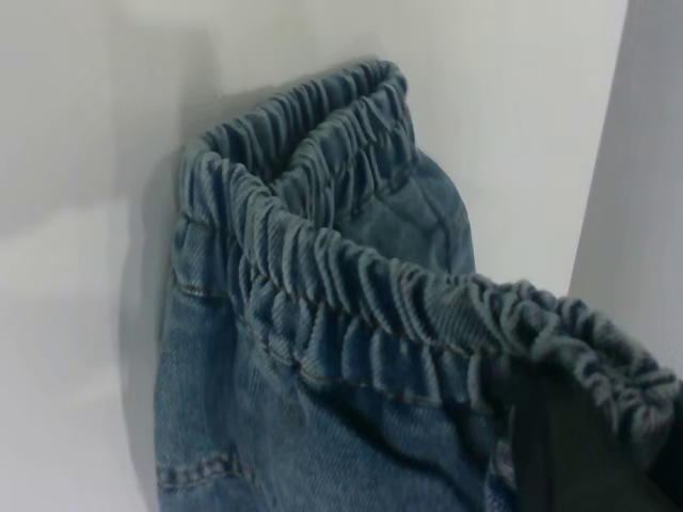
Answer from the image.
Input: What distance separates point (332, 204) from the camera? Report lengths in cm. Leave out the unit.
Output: 23
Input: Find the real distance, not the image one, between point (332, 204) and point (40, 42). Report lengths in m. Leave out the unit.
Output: 0.10
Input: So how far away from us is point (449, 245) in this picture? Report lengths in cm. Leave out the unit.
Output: 29
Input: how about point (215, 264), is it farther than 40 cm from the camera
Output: no
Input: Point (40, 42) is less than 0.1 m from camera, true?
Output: no
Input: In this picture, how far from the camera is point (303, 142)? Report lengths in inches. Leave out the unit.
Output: 8
